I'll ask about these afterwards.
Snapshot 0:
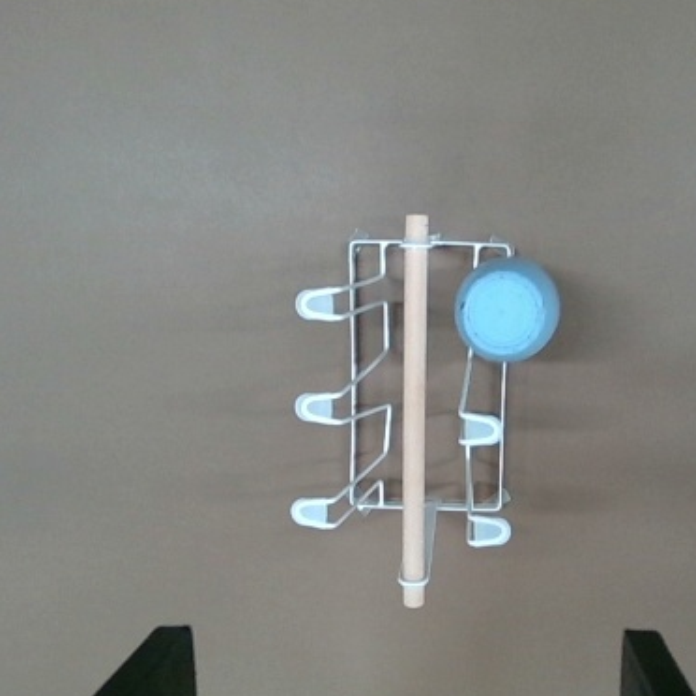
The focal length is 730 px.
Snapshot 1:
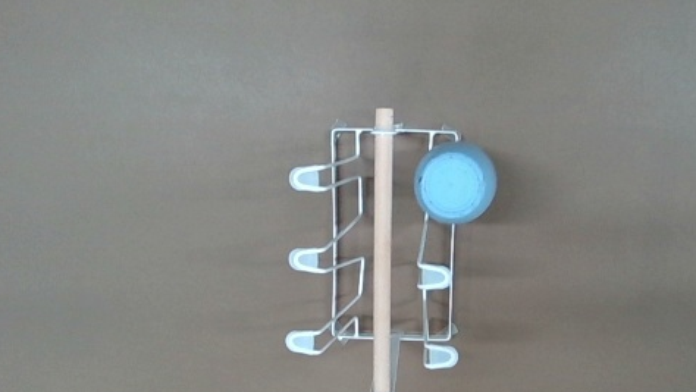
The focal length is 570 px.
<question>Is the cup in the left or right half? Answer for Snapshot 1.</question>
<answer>right</answer>
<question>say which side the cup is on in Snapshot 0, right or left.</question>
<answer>right</answer>
